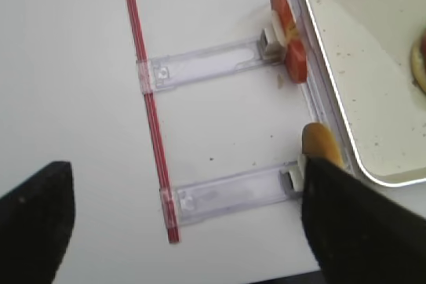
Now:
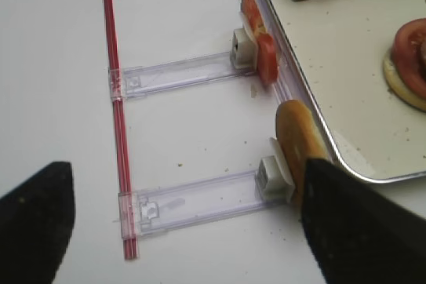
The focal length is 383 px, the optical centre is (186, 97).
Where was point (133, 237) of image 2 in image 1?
[175, 225]
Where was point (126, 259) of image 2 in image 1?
[170, 242]
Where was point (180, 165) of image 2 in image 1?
[211, 158]
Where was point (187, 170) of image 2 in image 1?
[218, 164]
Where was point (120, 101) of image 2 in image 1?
[151, 94]
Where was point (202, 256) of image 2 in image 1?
[233, 241]
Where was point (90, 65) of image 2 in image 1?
[118, 52]
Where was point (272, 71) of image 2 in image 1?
[302, 77]
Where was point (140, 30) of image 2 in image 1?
[163, 10]
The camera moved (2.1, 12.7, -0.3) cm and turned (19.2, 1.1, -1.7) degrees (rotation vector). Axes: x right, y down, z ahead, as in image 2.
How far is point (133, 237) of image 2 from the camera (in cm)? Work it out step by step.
In image 1: (175, 225)
Lens distortion: small
With the camera's turn undone = (175, 225) rotated by (-19.2, -1.1, 1.7) degrees = (158, 392)
Disparity in y = 392 - 237 = 155 px
Pixels from centre = 392 - 97 = 295 px
Depth = (focal length × move down - pixels from centre × move ahead) / disparity = (383 × 12.7 - 295 × (-0.3)) / 155 = (4864.1 - (-88.5)) / 155 = 4952.6 / 155 = 32.0 cm
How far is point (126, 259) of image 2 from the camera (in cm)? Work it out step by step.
In image 1: (170, 242)
Lens distortion: small
With the camera's turn undone = (170, 242) rotated by (-19.2, -1.1, 1.7) degrees = (151, 417)
Disparity in y = 417 - 259 = 158 px
Pixels from centre = 417 - 97 = 320 px
Depth = (focal length × move down - pixels from centre × move ahead) / disparity = (383 × 12.7 - 320 × (-0.3)) / 158 = (4864.1 - (-96)) / 158 = 4960.1 / 158 = 31.4 cm
